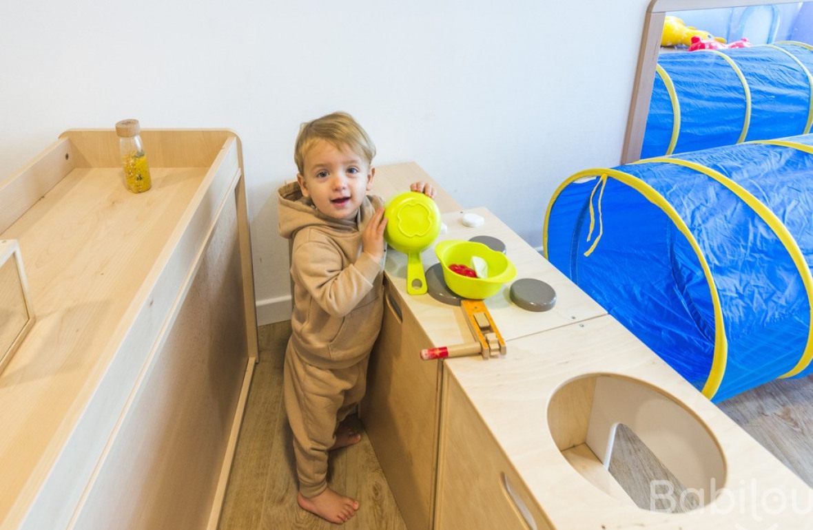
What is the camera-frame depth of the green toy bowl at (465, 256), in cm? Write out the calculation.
Edges: (442, 270), (516, 270)
Real size parallel to the image plane ~ 13.4 cm
Size in pixels = 516 - 442 = 74 px
Focal length ~ 570 px
Distance from the camera = focal length * real size / size in pixels = 570 * 13.4 / 74 = 103.2 cm
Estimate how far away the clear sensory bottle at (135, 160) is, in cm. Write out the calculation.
Edges: (126, 119), (140, 193)
Real size parallel to the image plane ~ 15.8 cm
Size in pixels = sqrt((140 - 126)**2 + (193 - 119)**2) = 75 px
Distance from the camera = focal length * real size / size in pixels = 570 * 15.8 / 75 = 120.1 cm
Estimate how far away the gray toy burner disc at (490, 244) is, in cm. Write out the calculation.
Edges: (471, 238), (505, 251)
Real size parallel to the image plane ~ 7.4 cm
Size in pixels = sqrt((505 - 471)**2 + (251 - 238)**2) = 36 px
Distance from the camera = focal length * real size / size in pixels = 570 * 7.4 / 36 = 117.2 cm
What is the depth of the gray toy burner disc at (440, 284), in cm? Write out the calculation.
Edges: (433, 264), (458, 306)
Real size parallel to the image plane ~ 8.6 cm
Size in pixels = sqrt((458 - 433)**2 + (306 - 264)**2) = 49 px
Distance from the camera = focal length * real size / size in pixels = 570 * 8.6 / 49 = 100.0 cm
